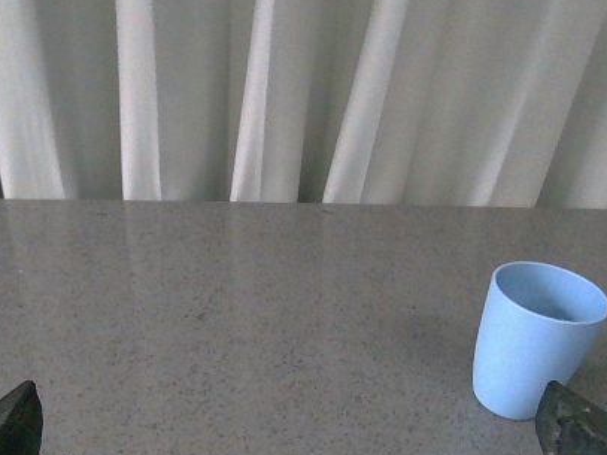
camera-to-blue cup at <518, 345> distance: 40 cm
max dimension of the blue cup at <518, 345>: 12 cm
